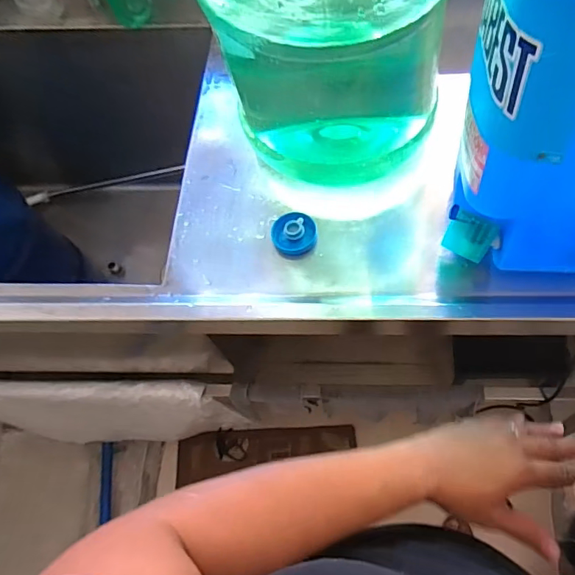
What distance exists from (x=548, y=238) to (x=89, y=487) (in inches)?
49.30

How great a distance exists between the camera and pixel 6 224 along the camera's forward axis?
0.876m

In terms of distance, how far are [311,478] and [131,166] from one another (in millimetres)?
1140

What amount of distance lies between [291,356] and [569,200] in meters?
0.941

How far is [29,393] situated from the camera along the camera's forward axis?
1141 mm

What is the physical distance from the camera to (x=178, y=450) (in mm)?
1408

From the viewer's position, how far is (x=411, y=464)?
359mm

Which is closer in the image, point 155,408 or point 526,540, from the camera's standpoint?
point 526,540

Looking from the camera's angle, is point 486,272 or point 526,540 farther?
point 486,272

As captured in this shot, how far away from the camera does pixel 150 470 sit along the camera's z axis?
1363 millimetres

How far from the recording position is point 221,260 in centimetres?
61.9

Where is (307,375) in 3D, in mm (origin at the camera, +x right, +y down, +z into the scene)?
(68, 252, 1312)

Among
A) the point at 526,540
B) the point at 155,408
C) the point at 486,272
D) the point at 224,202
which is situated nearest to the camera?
the point at 526,540

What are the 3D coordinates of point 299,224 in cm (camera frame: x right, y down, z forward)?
(2.2, -7.4, 60.8)

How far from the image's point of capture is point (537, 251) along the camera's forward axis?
1.604 feet

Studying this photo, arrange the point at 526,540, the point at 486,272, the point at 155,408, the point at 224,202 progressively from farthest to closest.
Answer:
the point at 155,408
the point at 224,202
the point at 486,272
the point at 526,540

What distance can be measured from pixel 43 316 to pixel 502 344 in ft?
3.409

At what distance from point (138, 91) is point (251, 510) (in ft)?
3.765

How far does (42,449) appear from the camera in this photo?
1229mm

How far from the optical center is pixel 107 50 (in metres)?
1.174

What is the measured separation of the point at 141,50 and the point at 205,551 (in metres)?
1.168

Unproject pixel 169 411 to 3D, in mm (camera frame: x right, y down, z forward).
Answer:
(-224, 257, 999)
